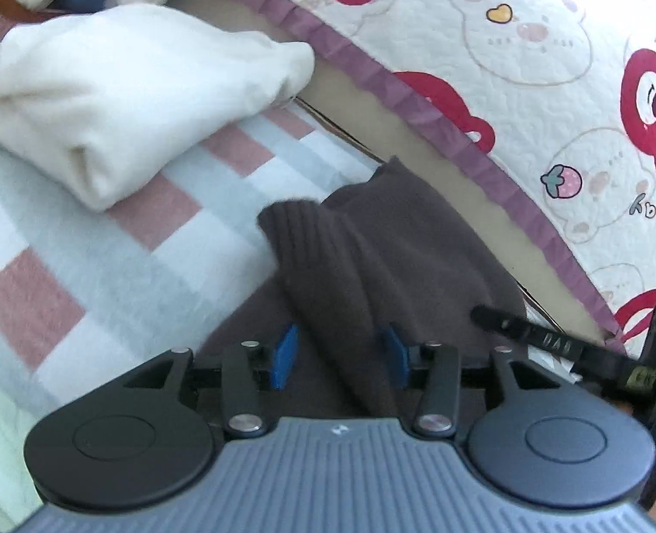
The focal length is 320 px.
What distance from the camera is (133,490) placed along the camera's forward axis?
0.126 ft

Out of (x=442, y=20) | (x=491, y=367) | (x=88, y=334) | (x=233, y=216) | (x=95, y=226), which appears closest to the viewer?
(x=491, y=367)

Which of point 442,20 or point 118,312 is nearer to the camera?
point 118,312

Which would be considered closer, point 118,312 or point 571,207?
point 118,312

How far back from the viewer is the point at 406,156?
19.18 inches

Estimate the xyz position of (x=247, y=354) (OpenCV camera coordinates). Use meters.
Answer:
(-0.026, 0.029, 0.100)

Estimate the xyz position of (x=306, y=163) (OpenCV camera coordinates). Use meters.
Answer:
(-0.027, -0.127, 0.386)

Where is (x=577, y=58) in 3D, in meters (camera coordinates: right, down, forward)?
(0.371, -0.312, 0.293)

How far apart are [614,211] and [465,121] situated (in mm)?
321

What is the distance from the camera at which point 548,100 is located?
1.146 ft

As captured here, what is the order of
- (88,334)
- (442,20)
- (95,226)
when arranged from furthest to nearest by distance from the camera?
1. (442,20)
2. (95,226)
3. (88,334)

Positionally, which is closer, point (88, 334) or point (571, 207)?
point (88, 334)

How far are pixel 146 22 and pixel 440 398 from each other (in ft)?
1.451

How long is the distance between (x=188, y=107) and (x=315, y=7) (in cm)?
32.6

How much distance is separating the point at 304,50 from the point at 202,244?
34.9 centimetres

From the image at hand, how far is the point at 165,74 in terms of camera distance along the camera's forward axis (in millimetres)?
219

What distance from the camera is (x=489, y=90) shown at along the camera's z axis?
37.7 centimetres

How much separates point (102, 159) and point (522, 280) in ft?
2.070

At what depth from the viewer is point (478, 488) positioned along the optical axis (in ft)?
0.136

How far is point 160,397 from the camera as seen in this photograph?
66 millimetres

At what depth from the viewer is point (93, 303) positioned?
167mm

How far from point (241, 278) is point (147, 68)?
0.668 ft

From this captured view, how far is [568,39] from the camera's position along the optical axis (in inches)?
11.11
